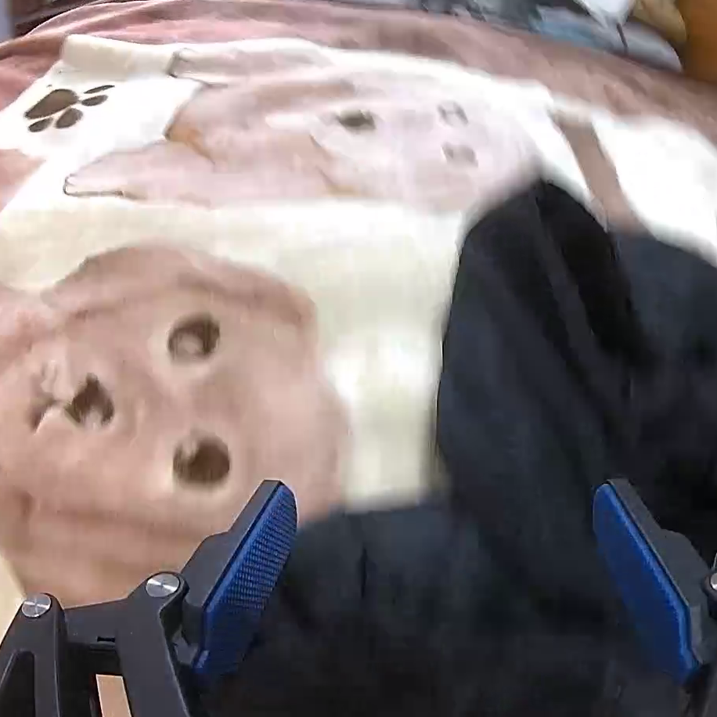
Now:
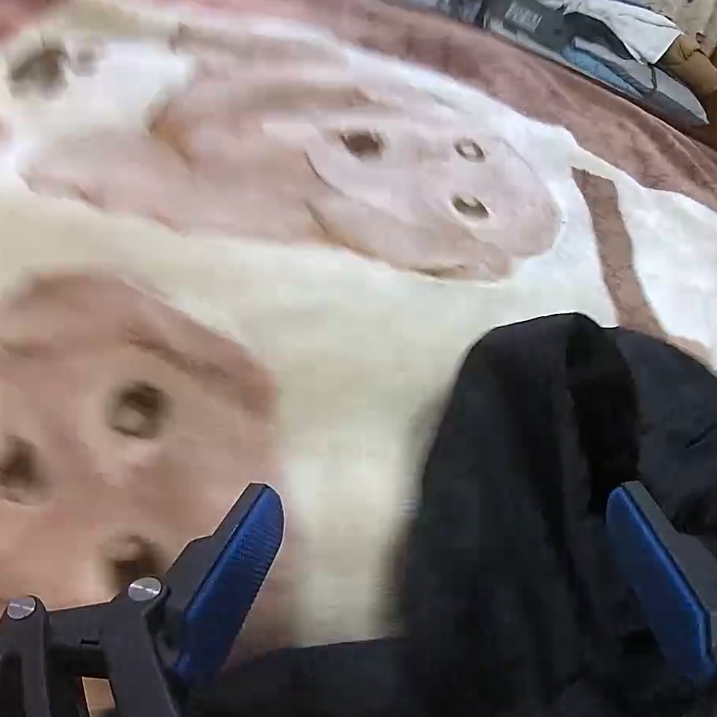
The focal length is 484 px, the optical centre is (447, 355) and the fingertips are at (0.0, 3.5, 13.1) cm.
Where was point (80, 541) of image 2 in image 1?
[150, 448]
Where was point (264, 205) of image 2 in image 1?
[280, 178]
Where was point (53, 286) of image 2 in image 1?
[105, 262]
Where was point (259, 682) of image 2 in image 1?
[314, 550]
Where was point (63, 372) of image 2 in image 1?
[123, 322]
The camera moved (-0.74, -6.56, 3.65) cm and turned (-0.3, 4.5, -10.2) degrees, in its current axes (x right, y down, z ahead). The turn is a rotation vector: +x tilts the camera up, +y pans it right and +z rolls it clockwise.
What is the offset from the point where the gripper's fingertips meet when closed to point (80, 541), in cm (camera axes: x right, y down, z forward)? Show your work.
Match in image 1: (150, 448)
Lens distortion: too large to triangulate
Depth by eye ≈ 15.7 cm
Right of the camera ≈ -16.4 cm
Down from the camera ≈ 8.3 cm
Offset = (right, down, depth) − fingertips = (-16.4, 8.3, 15.7) − (0.0, 3.5, 13.1) = (-16.4, 4.8, 2.6) cm
Would the fingertips close on that exact spot? no
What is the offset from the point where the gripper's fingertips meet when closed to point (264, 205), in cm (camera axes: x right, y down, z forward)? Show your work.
Match in image 1: (280, 178)
Lens distortion: too large to triangulate
Depth by eye ≈ 30.5 cm
Right of the camera ≈ -12.7 cm
Down from the camera ≈ -10.3 cm
Offset = (right, down, depth) − fingertips = (-12.7, -10.3, 30.5) − (0.0, 3.5, 13.1) = (-12.7, -13.8, 17.4) cm
Would the fingertips close on that exact spot? no
